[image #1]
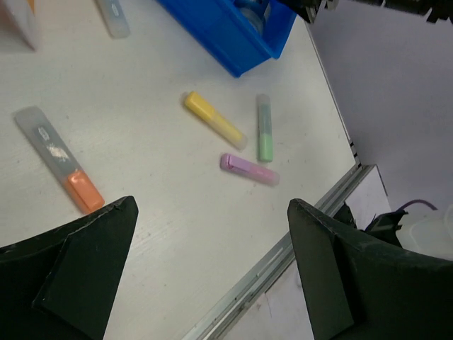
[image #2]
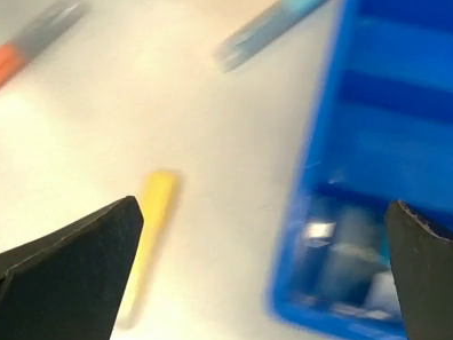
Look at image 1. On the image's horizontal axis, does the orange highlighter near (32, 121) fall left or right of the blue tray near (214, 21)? left
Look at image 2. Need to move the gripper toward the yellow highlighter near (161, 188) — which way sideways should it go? left
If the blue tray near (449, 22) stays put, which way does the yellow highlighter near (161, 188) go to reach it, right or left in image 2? right
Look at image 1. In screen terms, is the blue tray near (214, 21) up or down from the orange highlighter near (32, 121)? up
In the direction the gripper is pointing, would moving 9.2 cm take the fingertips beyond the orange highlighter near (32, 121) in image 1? no
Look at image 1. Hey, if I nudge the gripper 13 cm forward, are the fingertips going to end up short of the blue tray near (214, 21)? yes
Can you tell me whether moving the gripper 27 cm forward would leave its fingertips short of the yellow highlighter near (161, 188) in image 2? no
